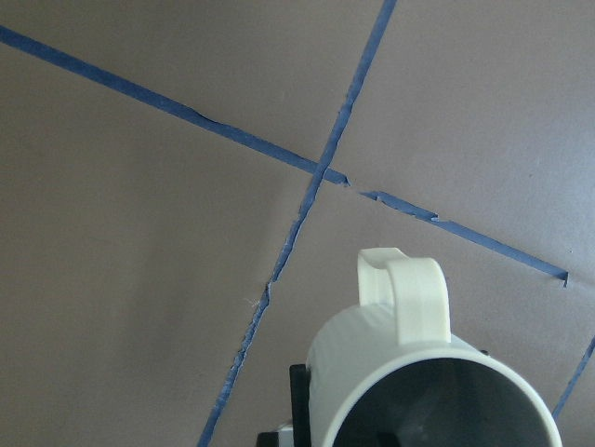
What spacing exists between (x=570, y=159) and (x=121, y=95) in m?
0.414

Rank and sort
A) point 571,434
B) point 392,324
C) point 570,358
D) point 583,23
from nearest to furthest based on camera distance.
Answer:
point 392,324, point 583,23, point 570,358, point 571,434

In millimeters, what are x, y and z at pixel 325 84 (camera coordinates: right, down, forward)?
(22, -113, 347)

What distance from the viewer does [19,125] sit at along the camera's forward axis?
0.980 ft

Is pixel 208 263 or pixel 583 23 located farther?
pixel 583 23

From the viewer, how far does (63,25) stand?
29.1cm

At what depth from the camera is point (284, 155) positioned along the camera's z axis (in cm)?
35.2

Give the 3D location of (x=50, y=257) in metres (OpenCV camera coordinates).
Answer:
(-0.186, 0.024, 0.324)

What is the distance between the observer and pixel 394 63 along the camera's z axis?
35.7 centimetres

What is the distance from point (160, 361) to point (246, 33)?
273 millimetres

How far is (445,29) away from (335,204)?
172 mm

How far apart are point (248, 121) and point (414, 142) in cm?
14.6

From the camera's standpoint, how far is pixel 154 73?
12.31 inches

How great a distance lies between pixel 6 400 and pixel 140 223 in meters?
0.179

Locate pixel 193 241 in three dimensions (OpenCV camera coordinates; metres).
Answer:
(-0.084, 0.013, 0.349)

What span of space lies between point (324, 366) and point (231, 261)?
0.203 metres

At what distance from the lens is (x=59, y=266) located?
1.074 ft

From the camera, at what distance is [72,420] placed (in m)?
0.358

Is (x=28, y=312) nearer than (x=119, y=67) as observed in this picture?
No

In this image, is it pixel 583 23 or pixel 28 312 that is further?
pixel 583 23

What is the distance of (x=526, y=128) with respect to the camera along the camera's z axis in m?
0.405

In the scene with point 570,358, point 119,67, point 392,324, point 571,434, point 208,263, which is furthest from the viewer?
point 571,434

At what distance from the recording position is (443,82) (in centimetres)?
37.2
